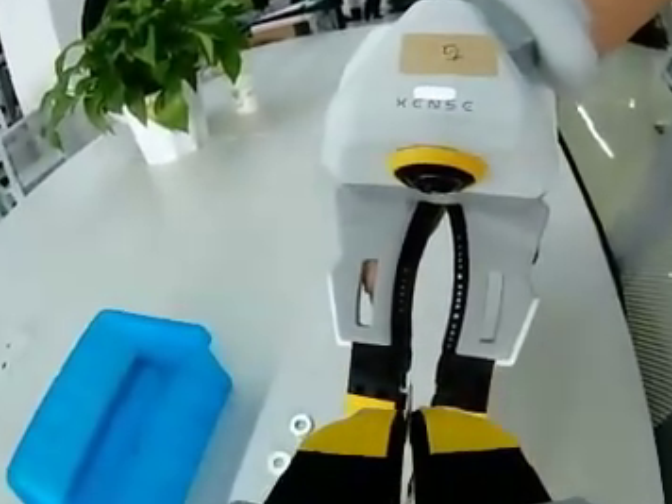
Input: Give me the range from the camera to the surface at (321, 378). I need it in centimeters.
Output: Its depth is about 25 cm.
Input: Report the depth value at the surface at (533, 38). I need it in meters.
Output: The depth is 0.09 m.
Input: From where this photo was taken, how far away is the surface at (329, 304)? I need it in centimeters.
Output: Roughly 30 cm.
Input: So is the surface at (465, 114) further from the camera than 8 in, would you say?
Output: Nope.
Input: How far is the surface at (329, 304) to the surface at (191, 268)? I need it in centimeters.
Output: Around 16 cm, point to point.
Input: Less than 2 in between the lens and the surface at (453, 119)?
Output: Nope.
